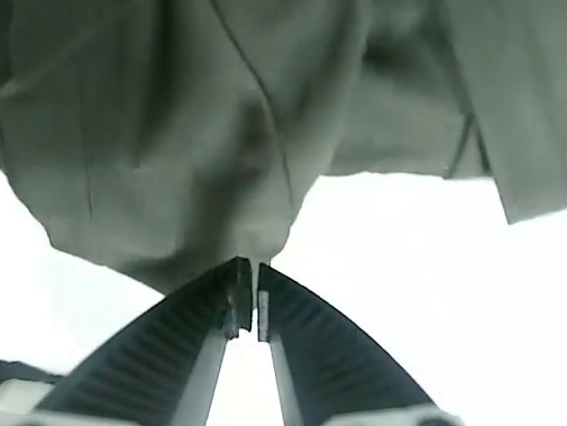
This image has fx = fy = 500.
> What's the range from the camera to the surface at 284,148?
13.7 cm
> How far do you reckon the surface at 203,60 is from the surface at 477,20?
6.7 cm
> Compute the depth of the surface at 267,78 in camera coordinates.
13.0 cm
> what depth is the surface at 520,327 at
18.8 cm
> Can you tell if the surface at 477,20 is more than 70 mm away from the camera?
Yes
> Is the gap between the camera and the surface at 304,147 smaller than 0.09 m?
No
